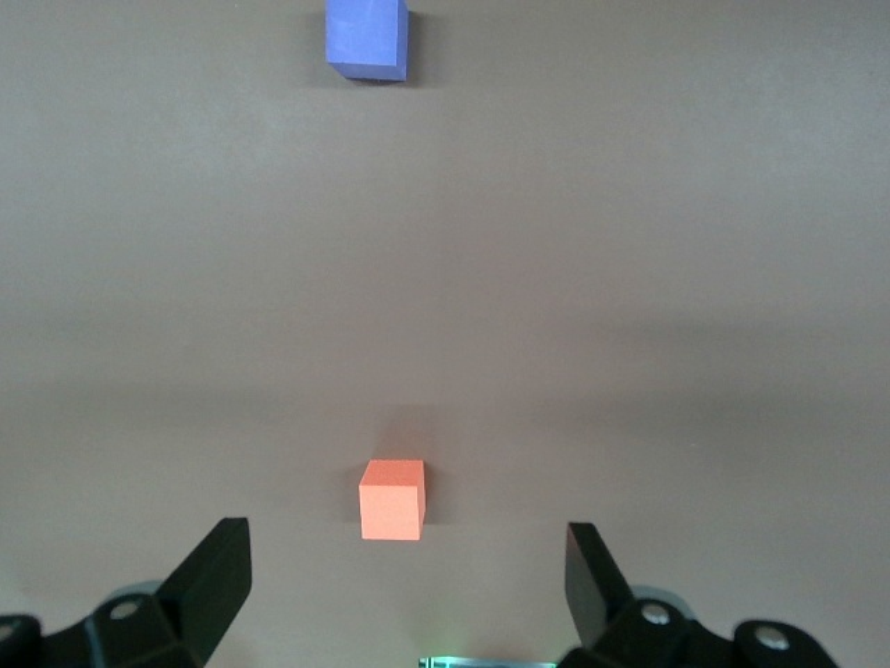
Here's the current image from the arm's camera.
Looking at the image, does the blue block near 366,28 sit to the right of the end effector? Return a boolean.
False

Tell the distance of the fingers tips to the orange block near 391,487.
0.402 m.

How much further along its pointing direction must the tool tip go to reach the level of the blue block near 366,28?
0.309 m.

